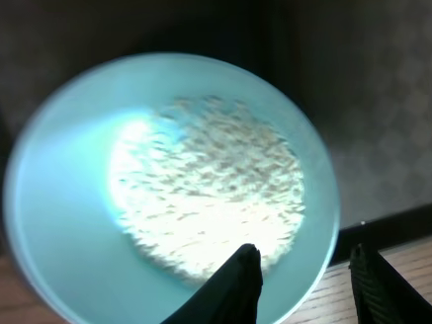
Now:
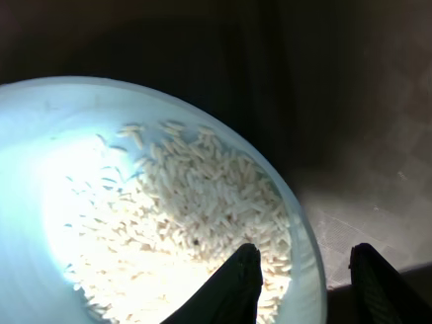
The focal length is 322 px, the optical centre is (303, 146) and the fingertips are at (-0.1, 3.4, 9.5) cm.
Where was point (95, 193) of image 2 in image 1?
[147, 153]
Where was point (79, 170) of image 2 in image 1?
[134, 135]
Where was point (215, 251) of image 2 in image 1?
[247, 194]
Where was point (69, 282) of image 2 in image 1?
[119, 227]
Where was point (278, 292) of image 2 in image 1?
[293, 227]
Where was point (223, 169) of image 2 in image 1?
[252, 134]
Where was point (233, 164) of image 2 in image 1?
[260, 131]
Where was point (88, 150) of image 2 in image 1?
[141, 120]
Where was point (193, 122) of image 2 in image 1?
[230, 98]
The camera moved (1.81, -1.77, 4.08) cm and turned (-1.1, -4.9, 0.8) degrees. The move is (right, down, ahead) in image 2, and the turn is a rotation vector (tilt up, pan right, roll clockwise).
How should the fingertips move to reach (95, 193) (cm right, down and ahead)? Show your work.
In image 1: (147, 153)
Lens distortion: small
Corrected for the turn = (147, 153) rotated by (1.1, 4.9, -0.8) degrees = (180, 149)
Shift in x = 180 − 95 = 85 px
Pixels from centre = 180 − 303 = -123 px
Depth = (focal length × move right − pixels from centre × move ahead) ÷ shift = (322 × 1.81 − (-123) × 4.08) ÷ 85 = (582.82 − (-501.84)) ÷ 85 = 1084.66 ÷ 85 = 12.8 cm
Right of the camera = (x − centre x) × depth ÷ focal length = (95 − 303) × 12.8 ÷ 322 = -8.3 cm
Down from the camera = (y − centre y) × depth ÷ focal length = (193 − 146) × 12.8 ÷ 322 = 1.9 cm
Offset = (right, down, depth) − fingertips = (-8.3, 1.9, 12.8) − (-0.1, 3.4, 9.5) = (-8.2, -1.5, 3.3) cm
Between the fingers? no
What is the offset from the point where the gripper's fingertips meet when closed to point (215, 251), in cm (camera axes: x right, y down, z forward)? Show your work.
In image 1: (247, 194)
Lens distortion: small
Corrected for the turn = (247, 194) rotated by (1.1, 4.9, -0.8) degrees = (276, 188)
Shift in y = 188 − 251 = -63 px
Pixels from centre = 188 − 146 = 42 px
Depth = (focal length × move down − pixels from centre × move ahead) ÷ shift = (322 × (-1.77) − 42 × 4.08) ÷ (-63) = (-569.94 − 171.36) ÷ (-63) = -741.3 ÷ (-63) = 11.8 cm
Right of the camera = (x − centre x) × depth ÷ focal length = (215 − 303) × 11.8 ÷ 322 = -3.2 cm
Down from the camera = (y − centre y) × depth ÷ focal length = (251 − 146) × 11.8 ÷ 322 = 3.8 cm
Offset = (right, down, depth) − fingertips = (-3.2, 3.8, 11.8) − (-0.1, 3.4, 9.5) = (-3.1, 0.4, 2.3) cm
Between the fingers? no
